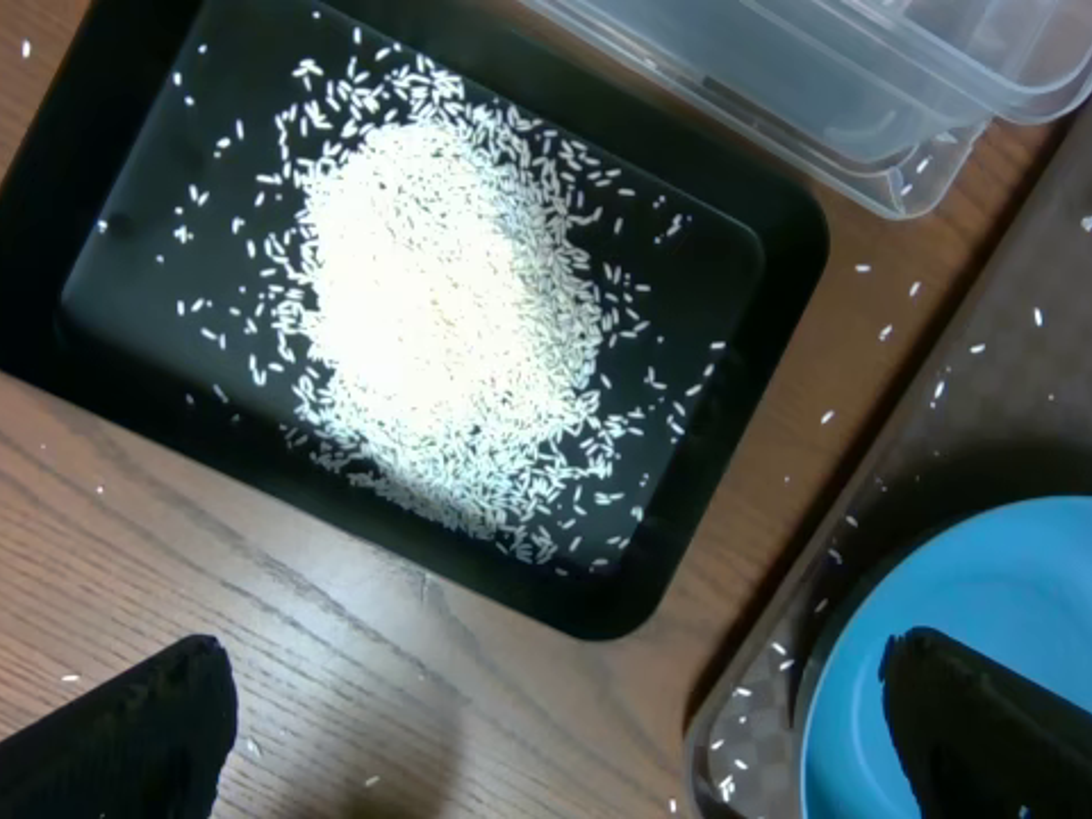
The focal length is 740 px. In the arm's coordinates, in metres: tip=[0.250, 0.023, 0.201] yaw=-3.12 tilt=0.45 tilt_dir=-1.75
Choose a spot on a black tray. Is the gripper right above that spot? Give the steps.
Black tray: at (89, 340)
Going straight down, the gripper lands at: (502, 482)
Error right in the picture ≈ -0.163 m
Error up in the picture ≈ 0.056 m
Picture right, in the arm's axes = (cos(yaw), sin(yaw)) = (cos(-3.12), sin(-3.12)) = (-1.000, -0.022)
Picture up, in the arm's axes = (-sin(yaw), cos(yaw)) = (0.022, -1.000)
Move = error right × picture right + error up × picture up = -0.163 × (-1.000, -0.022) + 0.056 × (0.022, -1.000) = (0.164, -0.052) m
Goal = tip + move = (0.250, 0.023) + (0.164, -0.052) = (0.414, -0.029) m
Distance to move = √(0.164² + (-0.052)²) = 0.172 m
Lined up (within 0.02 m)? 0.172 ≥ 0.02, so no
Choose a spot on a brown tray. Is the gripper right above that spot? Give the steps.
Brown tray: at (1061, 417)
Going straight down, the gripper lands at: (502, 482)
Error right in the picture ≈ 0.242 m
Error up in the picture ≈ 0.028 m
Picture right, in the arm's axes = (cos(yaw), sin(yaw)) = (cos(-3.12), sin(-3.12)) = (-1.000, -0.022)
Picture up, in the arm's axes = (-sin(yaw), cos(yaw)) = (0.022, -1.000)
Move = error right × picture right + error up × picture up = 0.242 × (-1.000, -0.022) + 0.028 × (0.022, -1.000) = (-0.241, -0.033) m
Goal = tip + move = (0.250, 0.023) + (-0.241, -0.033) = (0.009, -0.010) m
Distance to move = √((-0.241)² + (-0.033)²) = 0.243 m
Lined up (within 0.02 m)? 0.243 ≥ 0.02, so no
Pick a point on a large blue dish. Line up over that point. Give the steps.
Large blue dish: at (1072, 583)
Going straight down, the gripper lands at: (502, 482)
Error right in the picture ≈ 0.244 m
Error up in the picture ≈ -0.044 m
Picture right, in the arm's axes = (cos(yaw), sin(yaw)) = (cos(-3.12), sin(-3.12)) = (-1.000, -0.022)
Picture up, in the arm's axes = (-sin(yaw), cos(yaw)) = (0.022, -1.000)
Move = error right × picture right + error up × picture up = 0.244 × (-1.000, -0.022) + (-0.044) × (0.022, -1.000) = (-0.245, 0.039) m
Goal = tip + move = (0.250, 0.023) + (-0.245, 0.039) = (0.005, 0.062) m
Distance to move = √((-0.245)² + 0.039²) = 0.248 m
Already lined up (within 0.02 m)? 0.248 ≥ 0.02, so no
